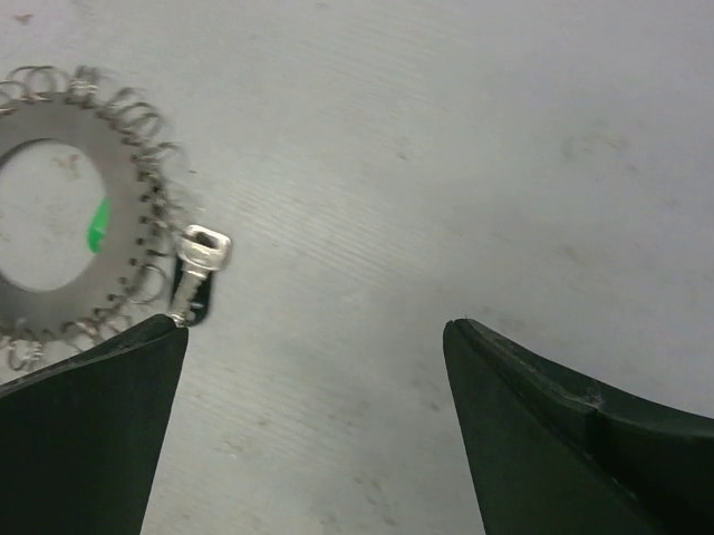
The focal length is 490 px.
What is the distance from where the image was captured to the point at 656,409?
0.263 ft

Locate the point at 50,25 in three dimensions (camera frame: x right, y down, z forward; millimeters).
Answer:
(-181, -143, 270)

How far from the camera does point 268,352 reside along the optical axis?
248 millimetres

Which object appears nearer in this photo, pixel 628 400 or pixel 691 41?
pixel 628 400

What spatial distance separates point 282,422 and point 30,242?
0.177 m

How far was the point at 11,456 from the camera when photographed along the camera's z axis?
0.064m

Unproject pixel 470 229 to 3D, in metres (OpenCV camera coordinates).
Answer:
(0.055, -0.019, 0.244)

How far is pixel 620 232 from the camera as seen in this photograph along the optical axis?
23.8 centimetres

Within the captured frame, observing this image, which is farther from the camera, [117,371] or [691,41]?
[691,41]

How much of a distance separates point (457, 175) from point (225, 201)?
4.76 inches

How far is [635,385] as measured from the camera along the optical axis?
0.233 m

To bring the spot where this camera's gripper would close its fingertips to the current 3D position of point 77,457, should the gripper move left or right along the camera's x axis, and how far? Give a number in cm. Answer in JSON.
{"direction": "left", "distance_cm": 3.6}

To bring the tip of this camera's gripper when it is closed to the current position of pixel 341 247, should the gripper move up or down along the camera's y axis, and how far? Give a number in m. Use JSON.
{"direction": "up", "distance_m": 0.028}

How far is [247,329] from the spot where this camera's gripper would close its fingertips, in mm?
111

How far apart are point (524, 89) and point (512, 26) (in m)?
0.034

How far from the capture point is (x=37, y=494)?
2.76 inches

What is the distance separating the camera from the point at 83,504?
84mm

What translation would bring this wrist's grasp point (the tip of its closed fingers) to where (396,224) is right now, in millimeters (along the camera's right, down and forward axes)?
(33, -40, 98)

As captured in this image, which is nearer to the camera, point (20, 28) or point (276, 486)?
point (276, 486)

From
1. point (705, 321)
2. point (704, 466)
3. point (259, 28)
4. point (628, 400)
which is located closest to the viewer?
point (704, 466)

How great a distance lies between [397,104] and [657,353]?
0.566 ft

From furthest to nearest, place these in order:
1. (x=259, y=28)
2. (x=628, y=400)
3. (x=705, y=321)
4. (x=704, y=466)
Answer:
(x=259, y=28), (x=705, y=321), (x=628, y=400), (x=704, y=466)

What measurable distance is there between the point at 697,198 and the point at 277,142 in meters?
0.206

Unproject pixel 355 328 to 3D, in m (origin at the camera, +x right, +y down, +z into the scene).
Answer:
(-0.001, 0.031, 0.245)

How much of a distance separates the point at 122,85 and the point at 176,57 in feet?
0.116

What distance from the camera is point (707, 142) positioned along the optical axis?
23.8 centimetres

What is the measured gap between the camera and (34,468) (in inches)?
2.72
